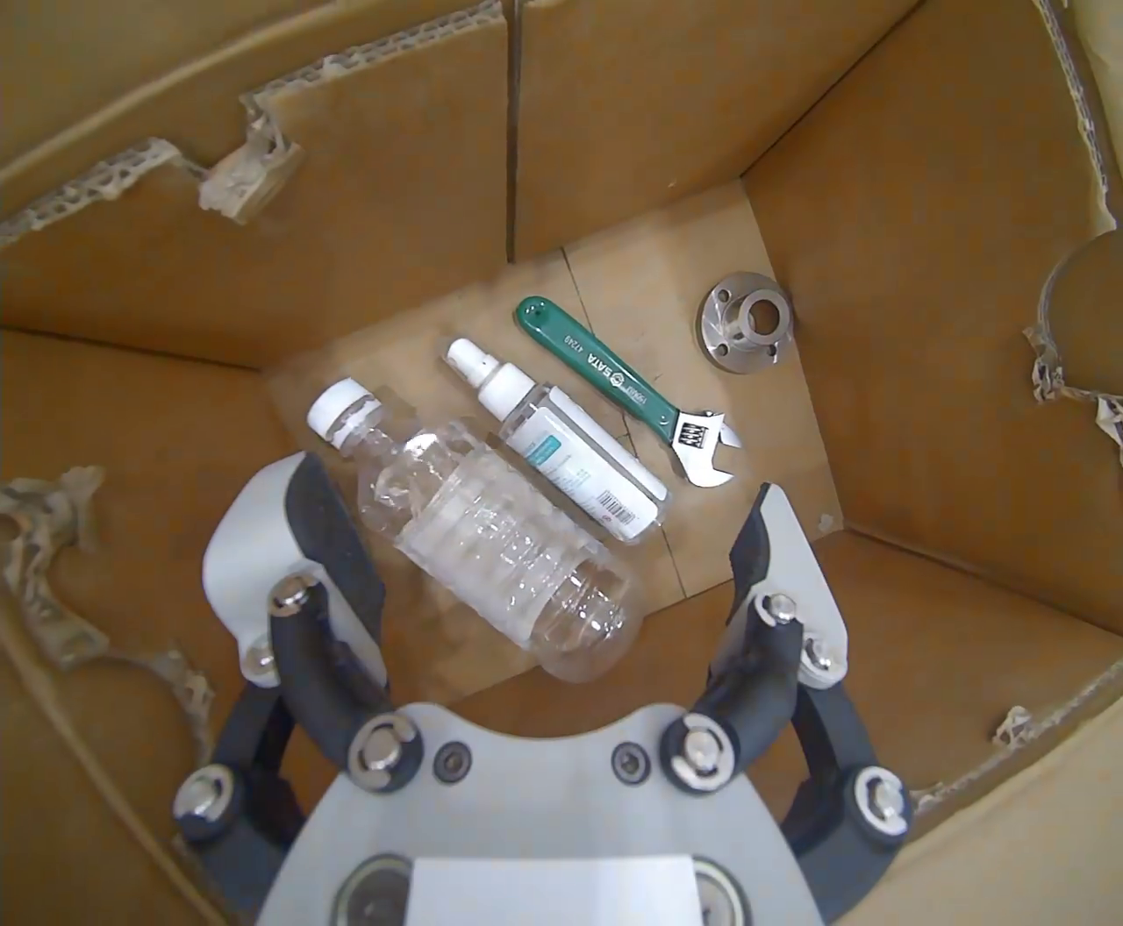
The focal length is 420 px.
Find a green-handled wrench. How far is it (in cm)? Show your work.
Pixel: (691, 435)
Opposite edges: (539, 296), (714, 455)
Span in pixels = sqrt((714 - 539)**2 + (455 - 296)**2) = 236 px
True span ~ 13.8 cm
Depth = focal length * true span / span in pixels = 420 * 13.8 / 236 = 24.6 cm
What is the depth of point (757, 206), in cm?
24.7
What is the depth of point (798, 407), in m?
0.264
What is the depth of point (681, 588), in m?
0.266
